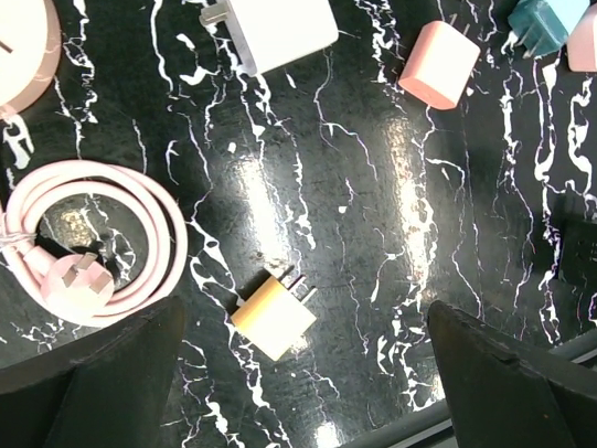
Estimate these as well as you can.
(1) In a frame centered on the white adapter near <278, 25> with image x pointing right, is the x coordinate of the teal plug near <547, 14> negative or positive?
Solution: positive
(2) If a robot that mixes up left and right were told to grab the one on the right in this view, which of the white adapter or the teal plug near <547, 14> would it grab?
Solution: the white adapter
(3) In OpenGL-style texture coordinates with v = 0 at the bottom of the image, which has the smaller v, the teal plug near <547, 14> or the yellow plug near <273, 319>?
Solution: the yellow plug
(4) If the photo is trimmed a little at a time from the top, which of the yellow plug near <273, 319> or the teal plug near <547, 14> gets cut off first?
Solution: the teal plug
